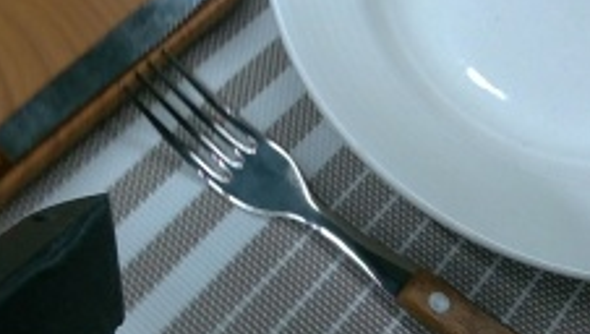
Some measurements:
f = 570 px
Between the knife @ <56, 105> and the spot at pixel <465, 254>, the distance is 5.4 inches.
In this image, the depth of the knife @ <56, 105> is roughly 7.3 inches.
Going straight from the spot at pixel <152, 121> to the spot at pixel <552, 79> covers 5.4 inches.
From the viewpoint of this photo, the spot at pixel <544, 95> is 7.4 inches away.
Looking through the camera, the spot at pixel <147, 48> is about 7.6 inches away.
